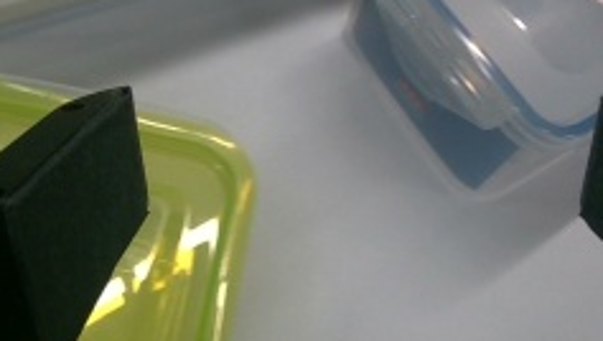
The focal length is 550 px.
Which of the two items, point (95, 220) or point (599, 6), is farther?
point (599, 6)

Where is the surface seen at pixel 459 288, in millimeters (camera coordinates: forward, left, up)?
(228, -65, -48)

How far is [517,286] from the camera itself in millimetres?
233

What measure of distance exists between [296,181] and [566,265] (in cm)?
12.5

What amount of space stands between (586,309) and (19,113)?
23.2cm

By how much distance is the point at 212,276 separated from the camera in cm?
17.2

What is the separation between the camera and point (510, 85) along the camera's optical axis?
191 millimetres

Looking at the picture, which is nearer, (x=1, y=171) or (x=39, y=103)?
(x=1, y=171)

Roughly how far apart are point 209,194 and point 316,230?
61mm

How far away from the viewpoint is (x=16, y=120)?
177mm

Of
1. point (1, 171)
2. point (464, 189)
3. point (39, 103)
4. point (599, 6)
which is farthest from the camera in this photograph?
point (464, 189)

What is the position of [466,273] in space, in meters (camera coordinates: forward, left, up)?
(0.231, -0.070, -0.043)

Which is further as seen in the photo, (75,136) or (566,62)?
(566,62)

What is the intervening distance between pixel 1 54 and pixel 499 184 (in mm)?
220

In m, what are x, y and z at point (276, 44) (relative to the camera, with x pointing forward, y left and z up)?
(0.265, 0.012, 0.061)

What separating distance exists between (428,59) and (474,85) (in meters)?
0.022

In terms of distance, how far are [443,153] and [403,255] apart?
0.161 feet

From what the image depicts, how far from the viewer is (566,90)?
7.67 inches

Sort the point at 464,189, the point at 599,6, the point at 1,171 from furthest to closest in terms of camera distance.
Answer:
the point at 464,189 → the point at 599,6 → the point at 1,171

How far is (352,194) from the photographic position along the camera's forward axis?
23.8 centimetres

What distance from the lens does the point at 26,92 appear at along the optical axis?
0.179 metres

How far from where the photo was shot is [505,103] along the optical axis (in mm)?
190

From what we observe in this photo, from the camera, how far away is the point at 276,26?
270mm
